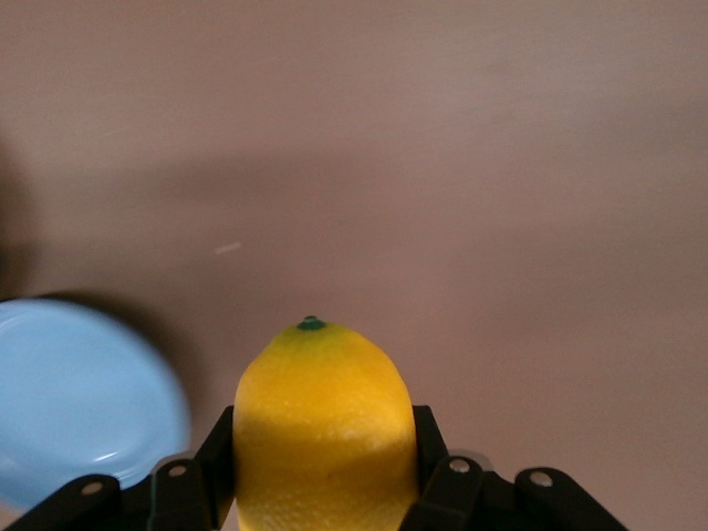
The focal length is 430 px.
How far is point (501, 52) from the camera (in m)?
0.275
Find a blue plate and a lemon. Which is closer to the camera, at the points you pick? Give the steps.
Blue plate: at (94, 404), depth ~ 34.1 cm
Lemon: at (325, 426), depth ~ 11.0 cm
Compare the depths: 11.0 < 34.1
Answer: lemon
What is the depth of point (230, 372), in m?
0.343
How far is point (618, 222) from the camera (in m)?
0.310
